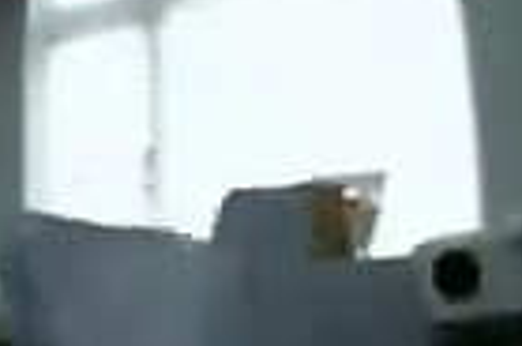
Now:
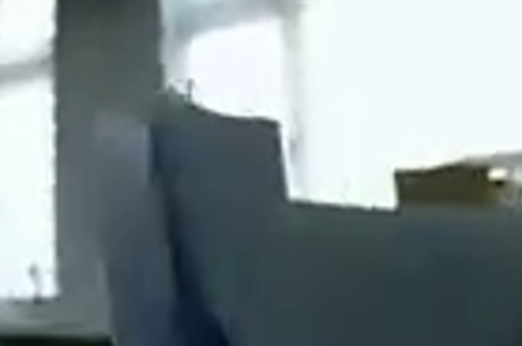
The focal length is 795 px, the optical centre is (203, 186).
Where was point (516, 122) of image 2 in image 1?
[374, 142]
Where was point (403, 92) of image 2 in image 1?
[264, 106]
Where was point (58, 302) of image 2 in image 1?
out of view
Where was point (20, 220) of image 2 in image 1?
out of view
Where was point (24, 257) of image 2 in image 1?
out of view
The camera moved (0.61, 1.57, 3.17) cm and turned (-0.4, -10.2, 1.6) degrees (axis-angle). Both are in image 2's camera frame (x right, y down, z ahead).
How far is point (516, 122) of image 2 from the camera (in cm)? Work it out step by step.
Same point in image 1: (374, 142)
Lens distortion: too large to triangulate
Estimated depth ≈ 244.6 cm
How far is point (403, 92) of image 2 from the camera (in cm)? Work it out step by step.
Same point in image 1: (264, 106)
Lens distortion: too large to triangulate
Estimated depth ≈ 269.2 cm
